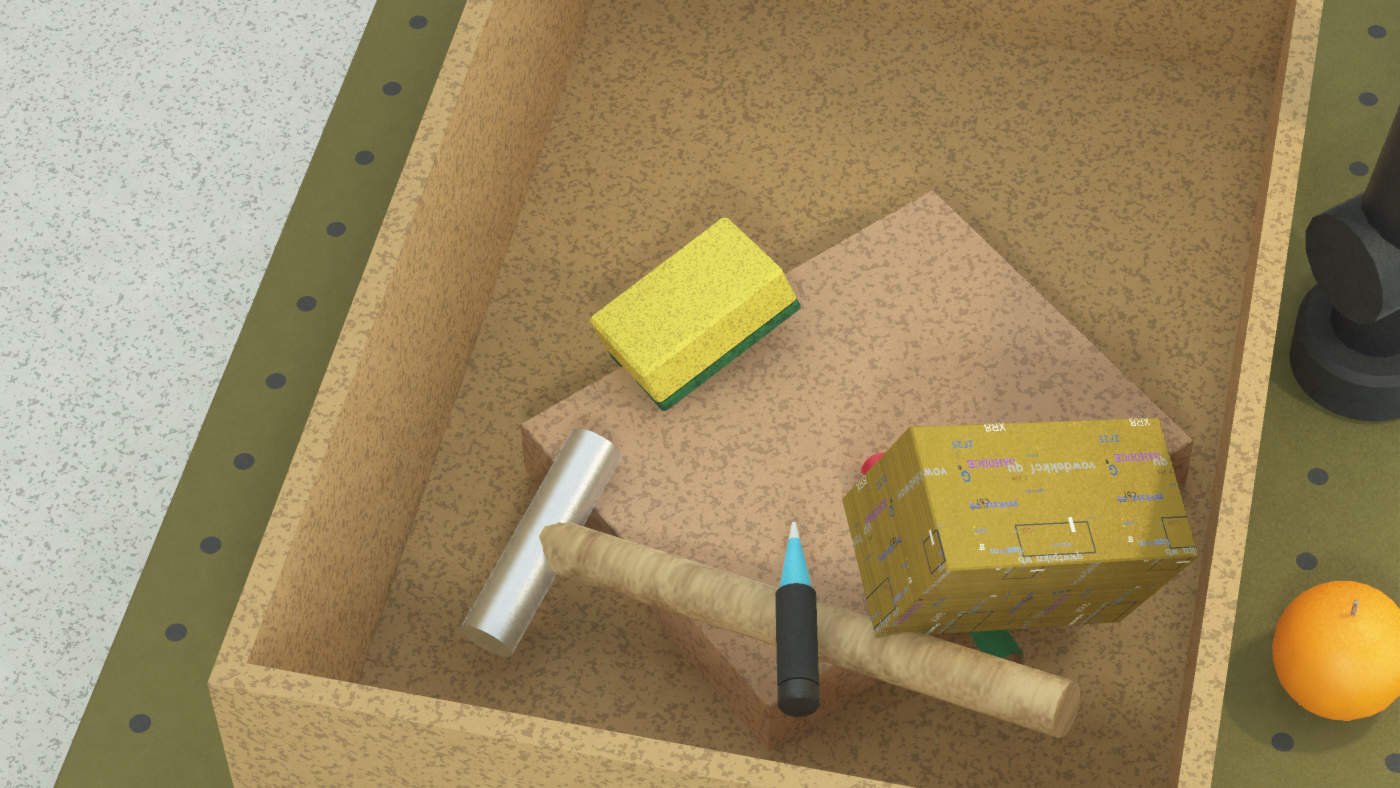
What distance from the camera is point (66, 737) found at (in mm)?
2247

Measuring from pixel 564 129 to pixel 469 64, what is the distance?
0.204 m

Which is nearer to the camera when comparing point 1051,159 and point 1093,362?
point 1093,362

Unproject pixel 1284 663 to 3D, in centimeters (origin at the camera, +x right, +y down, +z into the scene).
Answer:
(26.5, 12.2, 141.1)

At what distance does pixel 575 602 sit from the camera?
147.7 centimetres

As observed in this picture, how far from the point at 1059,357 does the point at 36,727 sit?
3.347 feet

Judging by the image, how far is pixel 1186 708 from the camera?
1.294 meters

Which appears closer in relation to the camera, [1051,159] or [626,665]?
[626,665]

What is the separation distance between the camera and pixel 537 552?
1.434 metres

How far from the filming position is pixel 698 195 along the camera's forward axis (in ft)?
5.364

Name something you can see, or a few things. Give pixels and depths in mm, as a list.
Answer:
- sponge [695,313]: 1488 mm
- box [1017,525]: 1309 mm

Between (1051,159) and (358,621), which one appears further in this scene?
(1051,159)

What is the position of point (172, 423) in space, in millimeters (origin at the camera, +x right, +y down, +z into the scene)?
(-411, 23, 2422)

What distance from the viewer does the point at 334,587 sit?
137.8 centimetres

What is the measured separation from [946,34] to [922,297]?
0.224m

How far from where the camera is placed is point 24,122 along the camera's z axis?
2622mm

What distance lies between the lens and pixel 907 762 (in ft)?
4.660

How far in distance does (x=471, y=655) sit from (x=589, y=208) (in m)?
0.283
